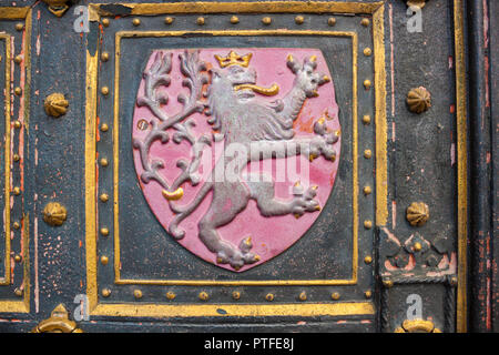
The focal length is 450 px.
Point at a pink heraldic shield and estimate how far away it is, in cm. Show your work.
Position in the image: (236, 148)
Endpoints: (232, 270), (238, 48)
Apparent span = √((238 - 232)² + (270 - 48)²) = 222 px
Physical span ≈ 30.0 cm
Distance from the camera = focal length × physical span / apparent span = 450 × 30.0 / 222 = 60.8 cm
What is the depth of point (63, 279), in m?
0.61
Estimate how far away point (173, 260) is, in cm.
61.1
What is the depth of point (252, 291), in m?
0.61
